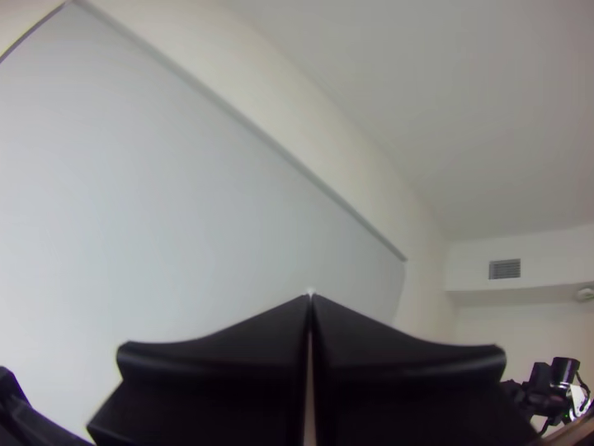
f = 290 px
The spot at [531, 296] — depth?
It's about 136.7 cm away.
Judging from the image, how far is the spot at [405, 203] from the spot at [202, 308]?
It's about 120.7 cm.
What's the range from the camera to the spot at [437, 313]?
It's about 161.1 cm away.
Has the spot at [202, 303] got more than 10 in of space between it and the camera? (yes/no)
Yes.
